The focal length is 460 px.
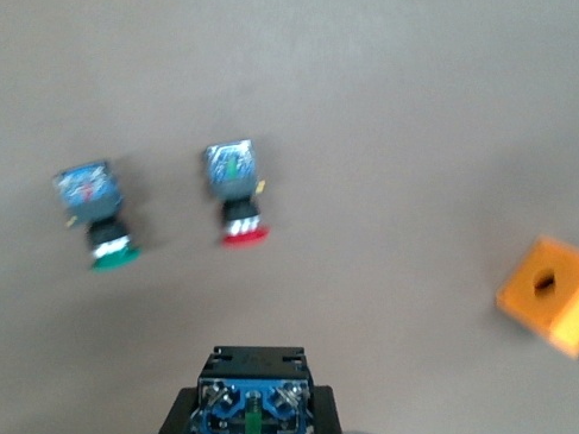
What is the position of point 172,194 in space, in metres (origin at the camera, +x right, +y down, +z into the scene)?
(-0.093, -0.018, 0.369)

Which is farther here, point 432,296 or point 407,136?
point 432,296

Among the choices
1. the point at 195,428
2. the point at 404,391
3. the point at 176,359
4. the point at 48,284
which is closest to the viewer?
the point at 195,428

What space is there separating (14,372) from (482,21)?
0.484m

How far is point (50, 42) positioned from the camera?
334mm

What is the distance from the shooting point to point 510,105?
0.392 metres

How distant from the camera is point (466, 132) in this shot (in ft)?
1.287

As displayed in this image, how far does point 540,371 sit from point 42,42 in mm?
532

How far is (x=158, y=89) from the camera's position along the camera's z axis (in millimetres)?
351

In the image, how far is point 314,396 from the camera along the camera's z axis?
14.4 cm

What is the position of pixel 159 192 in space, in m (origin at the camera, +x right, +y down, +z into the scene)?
(-0.103, -0.020, 0.367)

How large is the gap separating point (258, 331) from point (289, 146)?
16.3 centimetres

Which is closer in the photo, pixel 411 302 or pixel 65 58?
pixel 65 58

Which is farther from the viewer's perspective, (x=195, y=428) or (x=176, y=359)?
(x=176, y=359)

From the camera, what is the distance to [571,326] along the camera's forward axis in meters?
0.358

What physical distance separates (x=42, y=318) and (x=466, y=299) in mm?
376

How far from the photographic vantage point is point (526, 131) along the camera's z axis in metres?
0.399

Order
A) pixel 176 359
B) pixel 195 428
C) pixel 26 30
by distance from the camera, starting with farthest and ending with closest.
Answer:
pixel 176 359
pixel 26 30
pixel 195 428

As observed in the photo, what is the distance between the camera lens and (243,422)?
0.142 metres

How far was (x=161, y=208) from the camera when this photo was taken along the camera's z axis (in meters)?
0.370

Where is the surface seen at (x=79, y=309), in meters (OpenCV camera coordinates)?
(-0.176, 0.078, 0.378)

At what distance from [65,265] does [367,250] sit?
25.3 centimetres

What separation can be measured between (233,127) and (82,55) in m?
0.120
